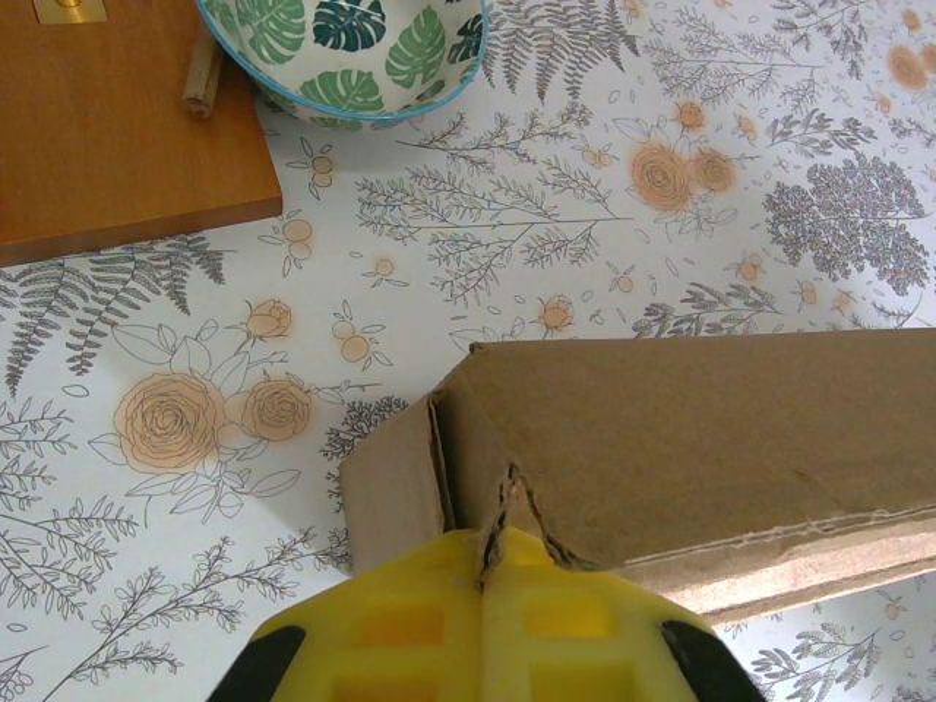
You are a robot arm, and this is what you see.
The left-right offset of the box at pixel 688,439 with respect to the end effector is 0.036 m right.
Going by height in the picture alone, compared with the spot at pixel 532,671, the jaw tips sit higher.
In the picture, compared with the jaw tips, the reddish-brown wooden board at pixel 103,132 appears higher.
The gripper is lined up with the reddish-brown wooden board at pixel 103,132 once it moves 0.152 m left and 0.052 m up.
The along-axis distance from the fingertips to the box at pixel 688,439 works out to 0.015 m.
